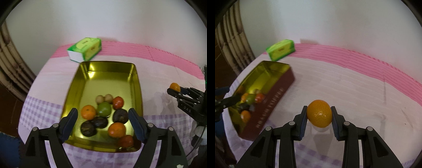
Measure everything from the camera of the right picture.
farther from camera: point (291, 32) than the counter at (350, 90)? Yes.
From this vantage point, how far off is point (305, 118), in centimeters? About 10.0 centimeters.
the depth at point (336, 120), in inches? About 3.3 inches.
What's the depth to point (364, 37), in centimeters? About 25.1 centimeters.
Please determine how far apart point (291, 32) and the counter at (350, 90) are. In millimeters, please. About 467 millimeters.
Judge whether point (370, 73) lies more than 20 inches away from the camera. No.
